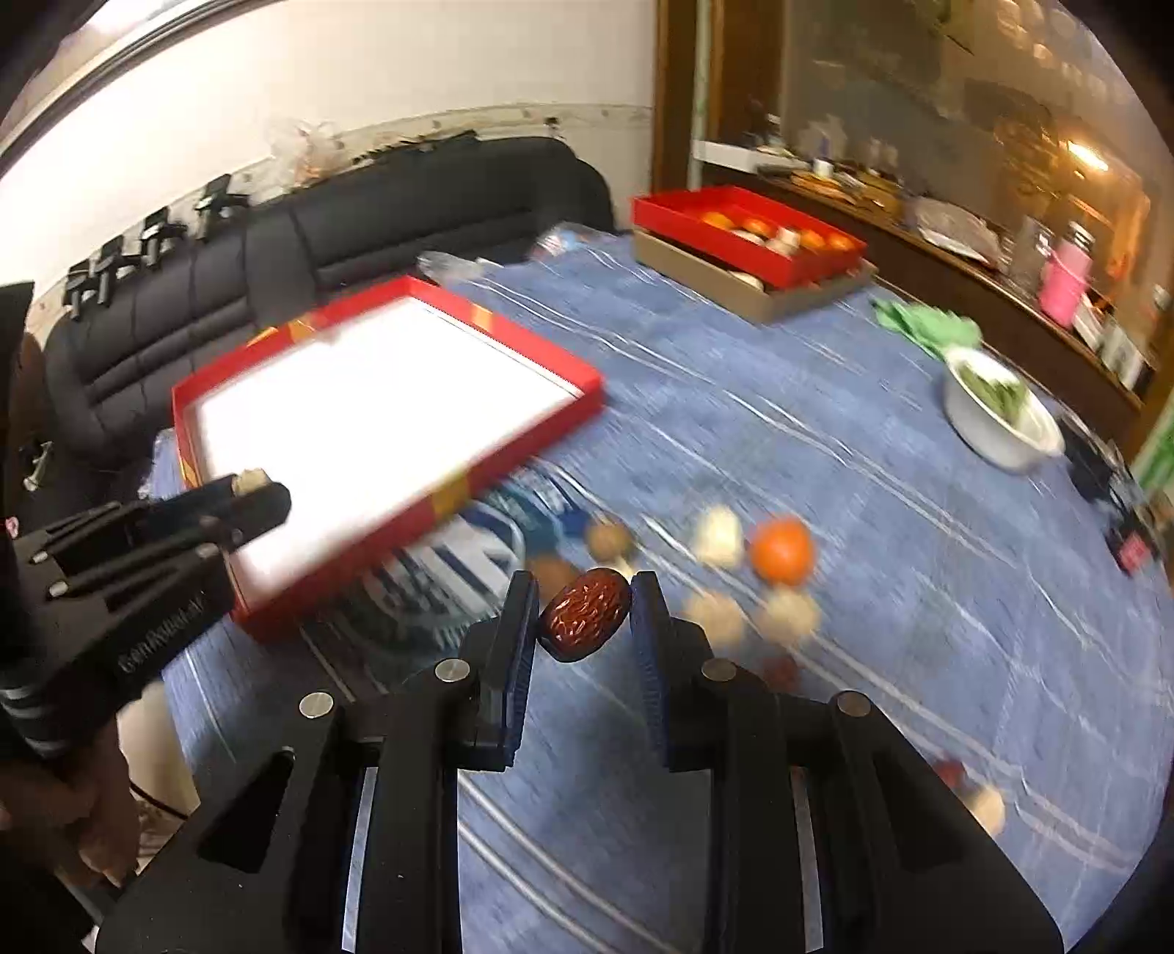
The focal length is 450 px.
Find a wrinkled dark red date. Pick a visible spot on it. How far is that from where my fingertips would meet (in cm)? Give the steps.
Where the fingertips would meet: pixel (585, 602), depth ≈ 12.9 cm
Wrinkled dark red date: pixel (585, 616), depth ≈ 11.0 cm
Ahead = object depth - fingertip depth = 11.0 - 12.9 = -1.9 cm
Right of the fingertips ≈ 0.0 cm
Down from the fingertips ≈ -0.2 cm
Straight-line distance = sqrt(ahead^2 + right^2 + down^2) = sqrt((-1.9)^2 + 0.0^2 + (-0.2)^2) = 1.9 cm
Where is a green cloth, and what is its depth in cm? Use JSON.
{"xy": [927, 323], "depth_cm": 41.1}
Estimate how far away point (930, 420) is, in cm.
31.3
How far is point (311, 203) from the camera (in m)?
0.84
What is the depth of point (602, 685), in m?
0.18
